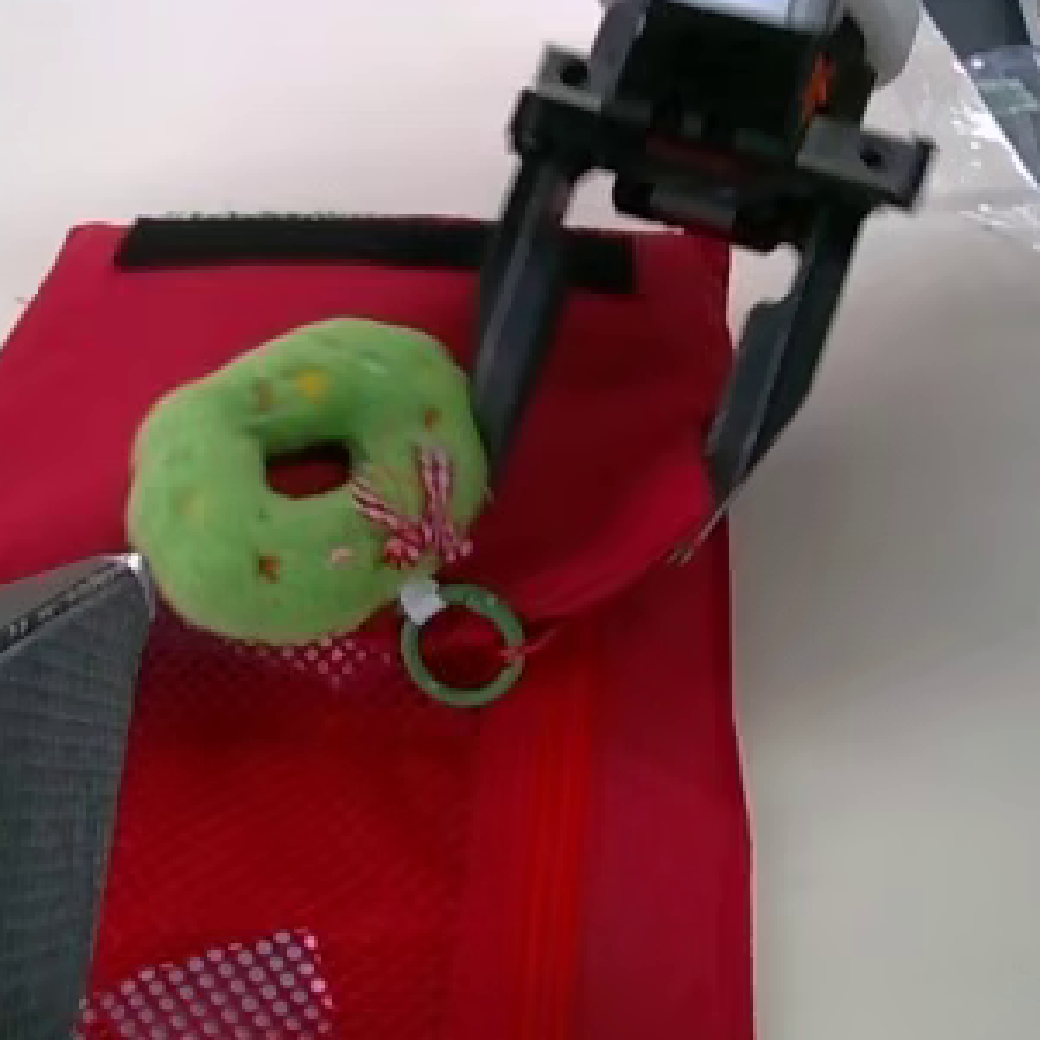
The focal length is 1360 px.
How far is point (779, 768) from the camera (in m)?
0.270
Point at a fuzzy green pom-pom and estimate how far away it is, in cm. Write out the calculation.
Position in the image: (260, 564)
Edges: (245, 358), (376, 610)
Size in pixels = √((376 - 245)² + (610 - 358)²) = 284 px
Real size ≈ 5.3 cm
Depth = focal length × real size / size in pixels = 1360 × 5.3 / 284 = 25.4 cm
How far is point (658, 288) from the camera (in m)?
0.329
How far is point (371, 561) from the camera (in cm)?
24.3
